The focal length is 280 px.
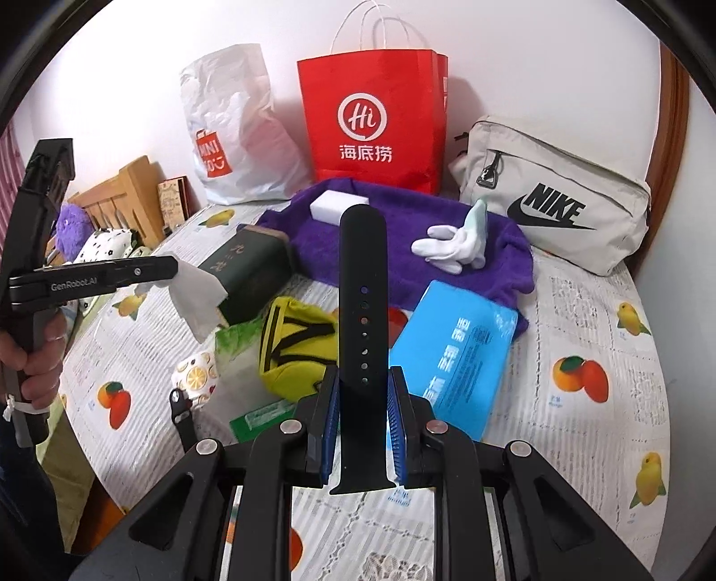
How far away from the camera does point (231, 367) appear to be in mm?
234

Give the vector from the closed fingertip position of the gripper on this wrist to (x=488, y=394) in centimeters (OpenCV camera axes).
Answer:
(8.5, 2.6, 4.0)

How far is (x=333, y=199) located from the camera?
410 millimetres

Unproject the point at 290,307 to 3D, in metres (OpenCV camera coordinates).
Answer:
(-0.073, 0.004, 0.269)

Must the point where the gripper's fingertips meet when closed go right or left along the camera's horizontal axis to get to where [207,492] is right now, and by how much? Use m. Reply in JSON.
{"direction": "left", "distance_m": 0.038}

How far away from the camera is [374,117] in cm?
36.1

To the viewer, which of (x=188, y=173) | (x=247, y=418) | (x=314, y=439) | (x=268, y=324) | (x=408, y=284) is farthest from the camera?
(x=188, y=173)

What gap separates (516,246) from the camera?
0.309 m

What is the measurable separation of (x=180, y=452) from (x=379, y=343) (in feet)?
0.782

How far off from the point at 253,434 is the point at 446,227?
328mm

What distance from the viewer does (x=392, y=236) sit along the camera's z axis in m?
0.392

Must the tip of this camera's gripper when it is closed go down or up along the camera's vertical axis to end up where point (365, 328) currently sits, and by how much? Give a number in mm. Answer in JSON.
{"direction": "up", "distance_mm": 27}

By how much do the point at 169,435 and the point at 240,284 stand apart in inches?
7.03

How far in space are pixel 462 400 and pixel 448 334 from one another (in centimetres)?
5.5

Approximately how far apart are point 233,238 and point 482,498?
0.352 meters

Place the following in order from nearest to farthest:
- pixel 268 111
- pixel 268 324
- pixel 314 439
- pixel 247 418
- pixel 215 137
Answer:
pixel 314 439 → pixel 247 418 → pixel 268 324 → pixel 215 137 → pixel 268 111

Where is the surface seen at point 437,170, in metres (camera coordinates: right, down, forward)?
(0.129, -0.233, 0.427)

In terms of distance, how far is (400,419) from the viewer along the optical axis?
0.080 meters

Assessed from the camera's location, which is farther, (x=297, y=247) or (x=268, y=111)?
(x=268, y=111)

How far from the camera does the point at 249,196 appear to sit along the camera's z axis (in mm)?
476

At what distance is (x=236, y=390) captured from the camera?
0.221 meters

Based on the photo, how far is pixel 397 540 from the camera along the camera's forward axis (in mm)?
148

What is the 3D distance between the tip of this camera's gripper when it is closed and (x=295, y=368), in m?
0.101

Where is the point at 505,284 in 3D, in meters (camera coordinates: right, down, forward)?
(0.148, -0.021, 0.262)

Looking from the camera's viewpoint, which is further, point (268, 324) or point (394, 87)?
point (394, 87)

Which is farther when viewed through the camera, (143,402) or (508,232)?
(508,232)

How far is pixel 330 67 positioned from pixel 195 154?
1.083ft
